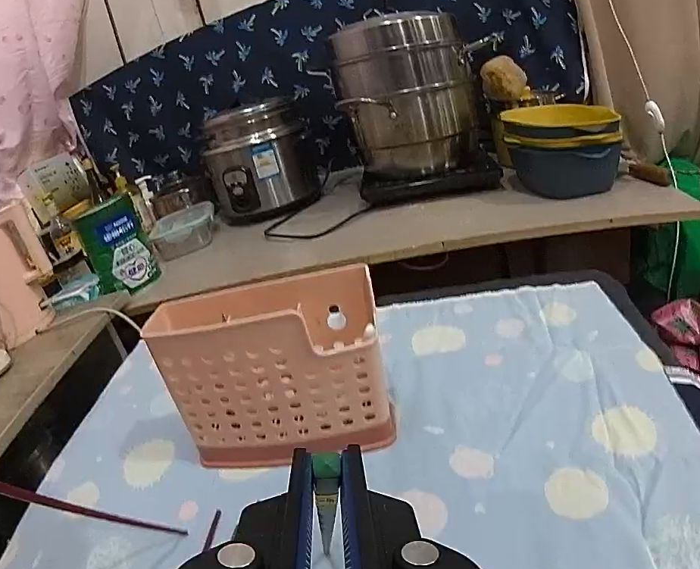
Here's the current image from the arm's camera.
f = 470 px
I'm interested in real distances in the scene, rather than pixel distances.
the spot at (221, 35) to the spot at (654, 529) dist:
131.1 centimeters
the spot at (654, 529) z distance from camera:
23.9 centimeters
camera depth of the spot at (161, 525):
33.7 centimeters
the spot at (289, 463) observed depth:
38.4 centimeters
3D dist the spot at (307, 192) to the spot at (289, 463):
76.4 centimeters
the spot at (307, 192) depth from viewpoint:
105.4 centimeters
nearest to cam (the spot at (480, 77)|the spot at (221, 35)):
the spot at (480, 77)
